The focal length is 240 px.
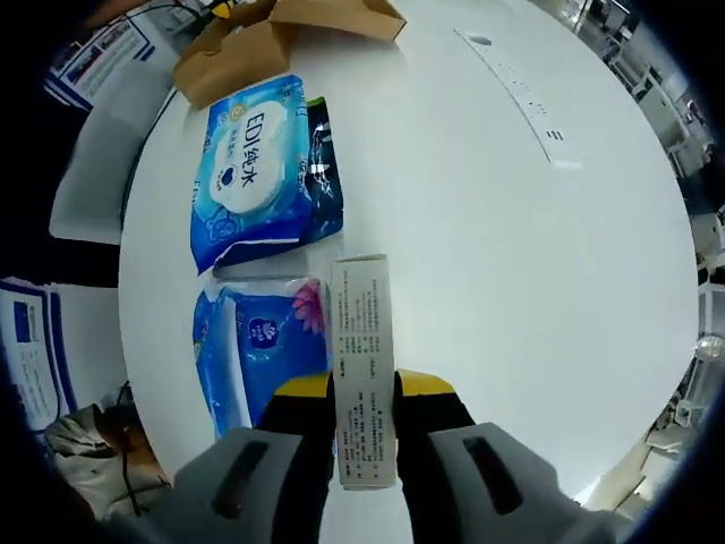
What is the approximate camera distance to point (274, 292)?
0.428 feet

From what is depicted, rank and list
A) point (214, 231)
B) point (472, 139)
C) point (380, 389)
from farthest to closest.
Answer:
point (472, 139) > point (214, 231) > point (380, 389)

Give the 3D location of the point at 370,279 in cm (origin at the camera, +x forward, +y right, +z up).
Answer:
(10.5, 0.3, -0.5)

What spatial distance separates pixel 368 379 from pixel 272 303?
0.225 ft

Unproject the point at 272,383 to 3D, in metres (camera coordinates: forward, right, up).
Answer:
(0.109, -0.048, -0.061)

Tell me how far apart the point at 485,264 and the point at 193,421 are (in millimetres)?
321

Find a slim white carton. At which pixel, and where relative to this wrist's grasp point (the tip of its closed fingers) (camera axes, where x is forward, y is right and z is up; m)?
[364, 374], offset (-0.034, -0.011, 0.010)

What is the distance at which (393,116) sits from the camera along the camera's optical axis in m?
0.19

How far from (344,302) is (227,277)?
137 mm

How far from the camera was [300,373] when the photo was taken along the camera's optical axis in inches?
4.58

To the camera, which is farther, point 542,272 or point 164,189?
point 164,189

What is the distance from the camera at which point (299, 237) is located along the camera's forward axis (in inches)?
5.67

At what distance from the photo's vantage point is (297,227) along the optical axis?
14.4cm

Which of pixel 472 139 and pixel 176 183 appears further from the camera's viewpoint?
pixel 176 183

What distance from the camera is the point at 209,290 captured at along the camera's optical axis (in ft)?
0.49

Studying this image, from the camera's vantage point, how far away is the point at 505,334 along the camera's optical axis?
15.3 cm

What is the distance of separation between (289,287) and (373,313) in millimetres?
58

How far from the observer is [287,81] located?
0.541 ft
